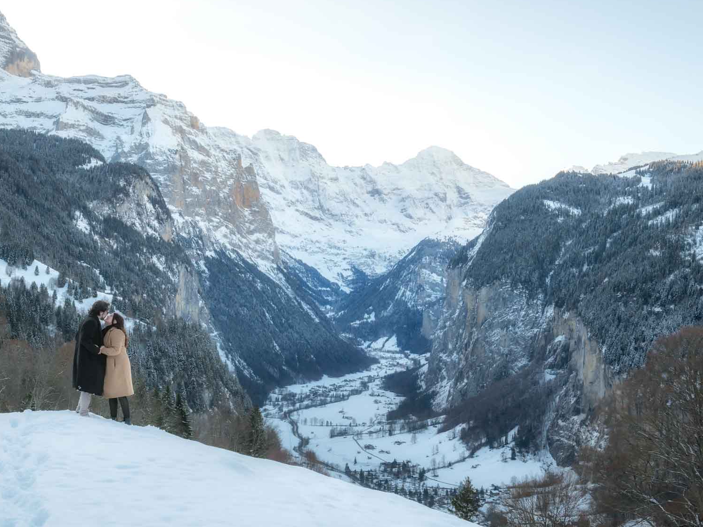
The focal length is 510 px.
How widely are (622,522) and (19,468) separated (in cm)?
2157

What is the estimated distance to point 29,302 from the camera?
73.4 meters

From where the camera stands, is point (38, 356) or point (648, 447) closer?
point (648, 447)

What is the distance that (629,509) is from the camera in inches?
727

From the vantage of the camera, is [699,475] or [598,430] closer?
[699,475]

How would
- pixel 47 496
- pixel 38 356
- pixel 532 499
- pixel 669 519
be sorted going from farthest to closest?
pixel 38 356 > pixel 532 499 > pixel 669 519 > pixel 47 496

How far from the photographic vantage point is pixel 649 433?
62.4 feet

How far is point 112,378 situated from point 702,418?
1933cm

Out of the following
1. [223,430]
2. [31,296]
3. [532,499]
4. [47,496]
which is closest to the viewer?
[47,496]

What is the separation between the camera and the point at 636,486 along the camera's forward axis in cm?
1874

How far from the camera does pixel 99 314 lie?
46.2 ft

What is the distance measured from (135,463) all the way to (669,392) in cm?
1878

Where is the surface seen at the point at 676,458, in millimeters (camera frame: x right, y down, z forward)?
(11037, 6643, 18102)

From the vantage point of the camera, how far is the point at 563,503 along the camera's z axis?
28493mm

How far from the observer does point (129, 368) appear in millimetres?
14039

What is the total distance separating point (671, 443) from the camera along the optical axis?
1838 centimetres

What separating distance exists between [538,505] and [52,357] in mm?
43256

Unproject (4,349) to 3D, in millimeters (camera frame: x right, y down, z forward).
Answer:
(-32039, 7956, 44853)

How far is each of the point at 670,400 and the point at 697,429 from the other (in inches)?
69.7

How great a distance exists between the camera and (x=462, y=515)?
31.0m

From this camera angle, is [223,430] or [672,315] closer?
[223,430]

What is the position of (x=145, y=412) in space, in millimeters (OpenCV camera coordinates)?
(-16490, 11942, 39629)

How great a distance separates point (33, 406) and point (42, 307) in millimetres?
52286
